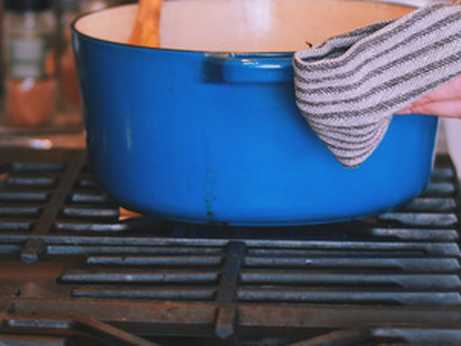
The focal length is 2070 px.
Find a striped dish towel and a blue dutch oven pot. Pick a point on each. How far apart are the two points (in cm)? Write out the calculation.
Striped dish towel: at (432, 60), depth: about 150.1 cm
Blue dutch oven pot: at (232, 115), depth: about 157.3 cm
Offset in the image plane: about 15.0 cm
Depth offset = 157.3 - 150.1 = 7.2 cm
Distance = sqrt(offset in the image plane^2 + depth offset^2) = sqrt(15.0^2 + 7.2^2) = 16.6 cm
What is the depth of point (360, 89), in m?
1.498
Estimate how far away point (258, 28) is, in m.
1.786
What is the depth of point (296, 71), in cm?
151.8
